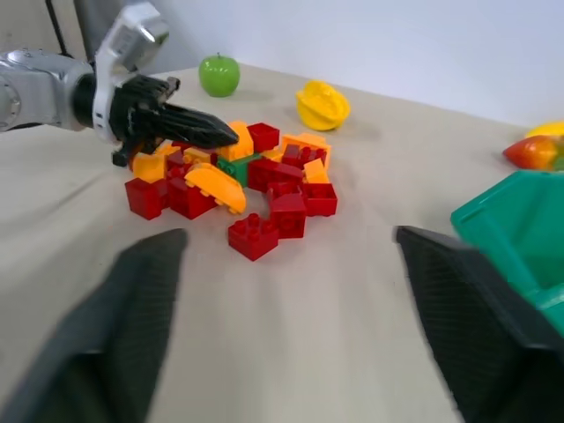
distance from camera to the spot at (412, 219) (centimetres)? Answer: 34.8
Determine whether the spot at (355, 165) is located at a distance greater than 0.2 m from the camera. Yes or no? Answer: yes
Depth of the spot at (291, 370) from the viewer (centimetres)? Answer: 21.3
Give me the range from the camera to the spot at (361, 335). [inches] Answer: 9.2
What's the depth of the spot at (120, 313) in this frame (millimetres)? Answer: 61
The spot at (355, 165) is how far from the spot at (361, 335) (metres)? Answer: 0.263
